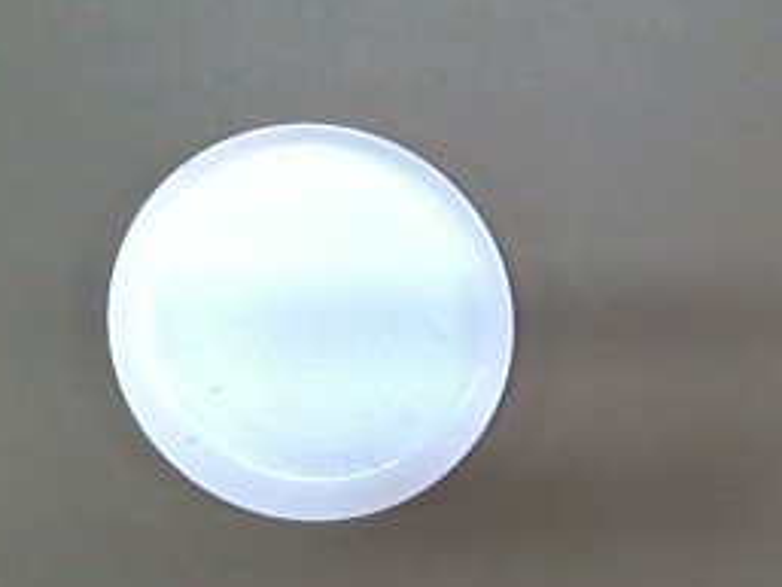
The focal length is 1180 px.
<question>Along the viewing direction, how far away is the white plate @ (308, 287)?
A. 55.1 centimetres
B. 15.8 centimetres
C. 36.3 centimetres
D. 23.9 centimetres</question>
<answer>A</answer>
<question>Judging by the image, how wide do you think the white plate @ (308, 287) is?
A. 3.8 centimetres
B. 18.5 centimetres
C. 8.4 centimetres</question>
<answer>B</answer>
